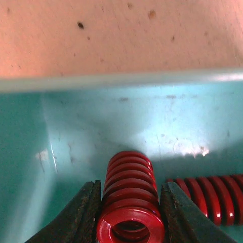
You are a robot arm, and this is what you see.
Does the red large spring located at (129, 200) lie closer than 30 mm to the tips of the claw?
yep

